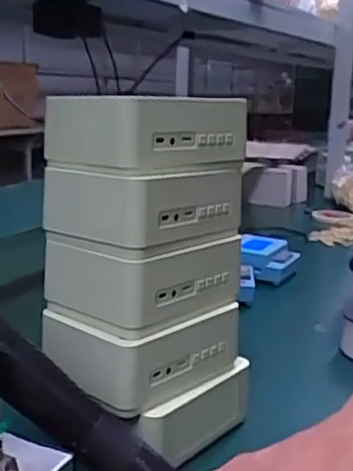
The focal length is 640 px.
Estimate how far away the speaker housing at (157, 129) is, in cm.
51.0
